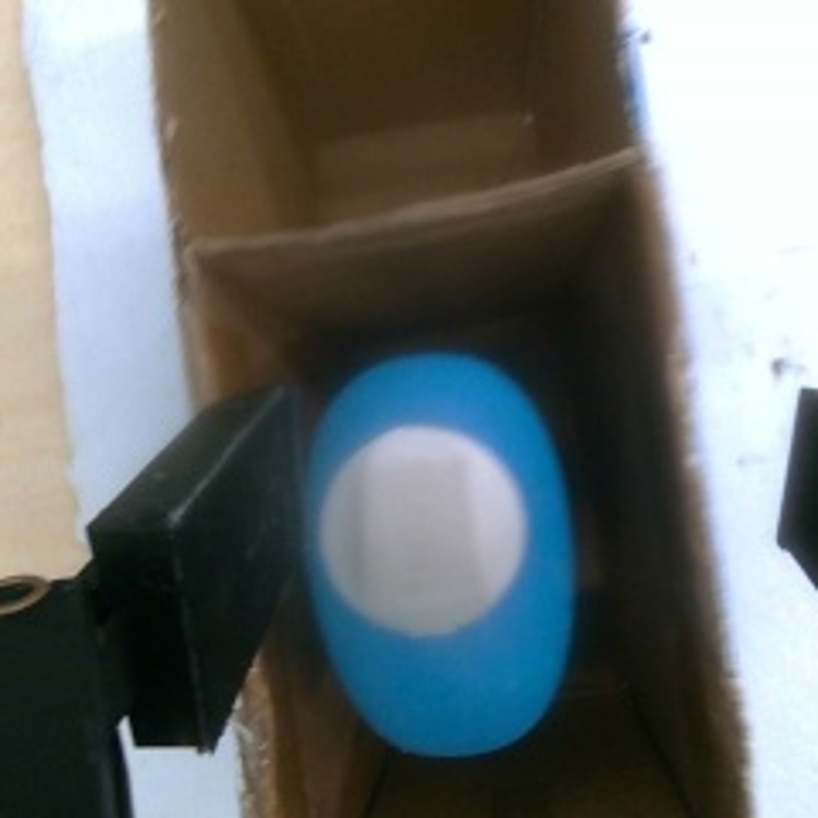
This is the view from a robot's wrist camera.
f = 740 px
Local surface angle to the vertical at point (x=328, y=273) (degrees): 2 deg
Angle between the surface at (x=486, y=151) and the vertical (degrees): 84 deg
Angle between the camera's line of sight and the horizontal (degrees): 81 deg
